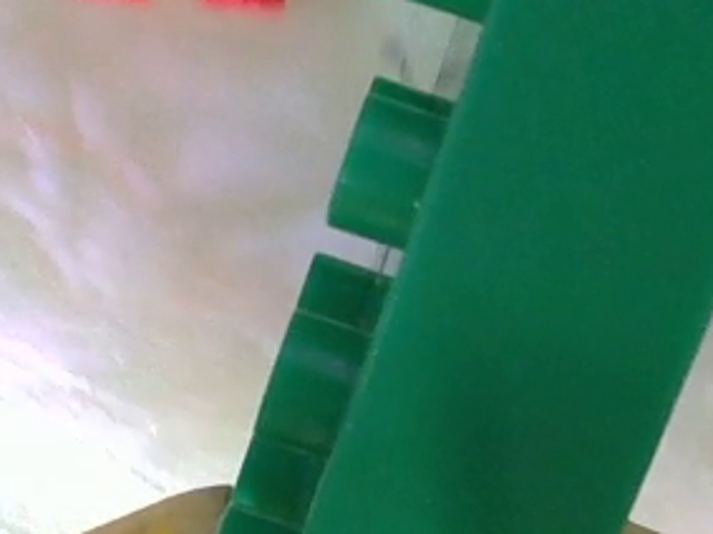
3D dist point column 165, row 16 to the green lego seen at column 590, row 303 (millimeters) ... 76
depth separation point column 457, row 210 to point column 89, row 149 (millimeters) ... 59
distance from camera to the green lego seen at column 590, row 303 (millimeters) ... 64
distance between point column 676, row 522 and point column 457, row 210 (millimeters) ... 93
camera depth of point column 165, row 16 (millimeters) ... 119
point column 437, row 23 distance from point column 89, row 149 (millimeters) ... 47
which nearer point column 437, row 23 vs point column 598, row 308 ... point column 598, row 308
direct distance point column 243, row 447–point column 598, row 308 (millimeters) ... 79
